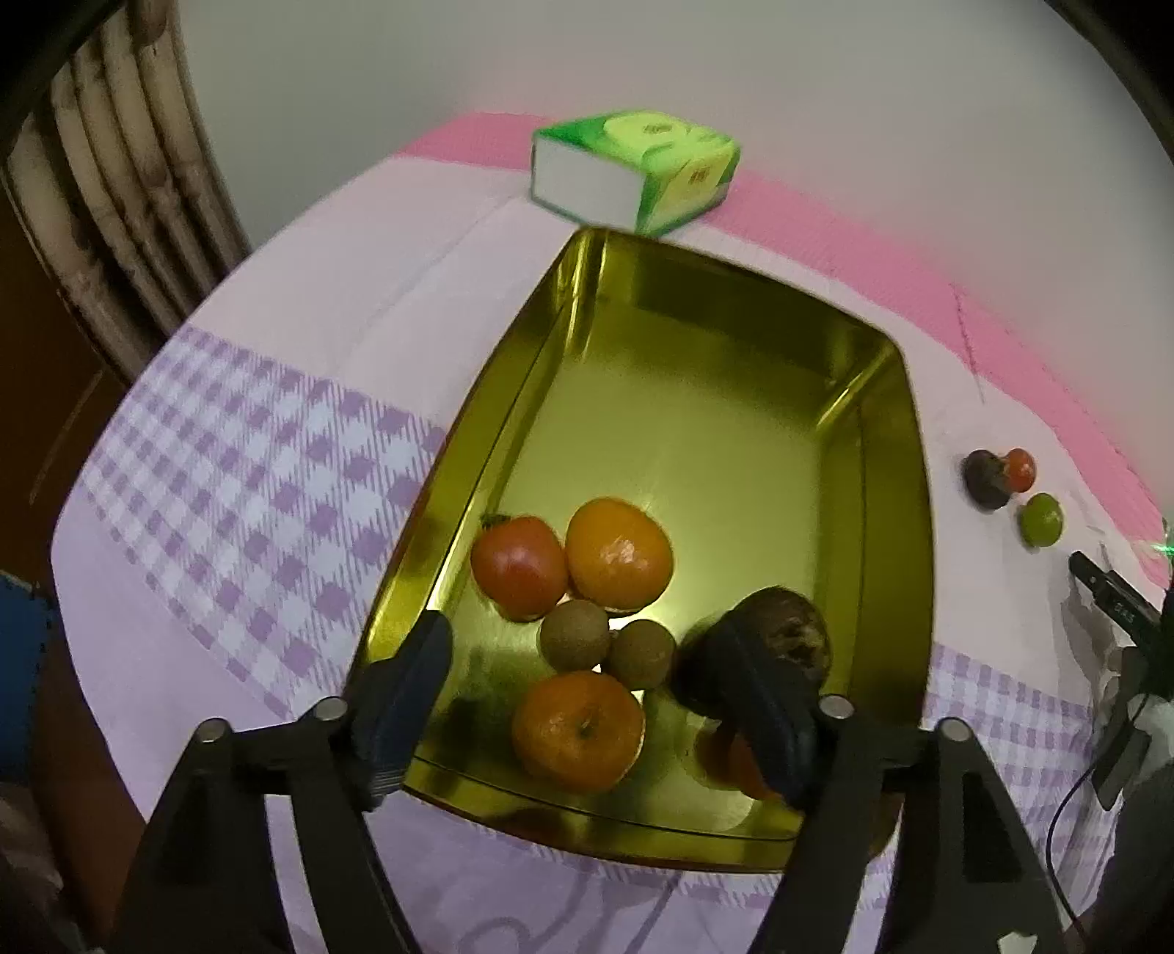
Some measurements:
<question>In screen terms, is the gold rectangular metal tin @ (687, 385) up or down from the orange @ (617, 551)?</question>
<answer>up</answer>
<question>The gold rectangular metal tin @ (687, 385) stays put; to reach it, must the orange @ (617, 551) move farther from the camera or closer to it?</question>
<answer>farther</answer>
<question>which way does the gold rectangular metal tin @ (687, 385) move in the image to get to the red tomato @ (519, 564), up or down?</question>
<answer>down</answer>
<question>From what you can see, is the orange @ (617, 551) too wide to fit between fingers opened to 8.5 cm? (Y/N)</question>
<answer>N</answer>
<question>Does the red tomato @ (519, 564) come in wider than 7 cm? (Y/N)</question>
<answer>N</answer>
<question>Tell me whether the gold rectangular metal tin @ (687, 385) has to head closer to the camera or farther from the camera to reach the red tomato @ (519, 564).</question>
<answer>closer</answer>
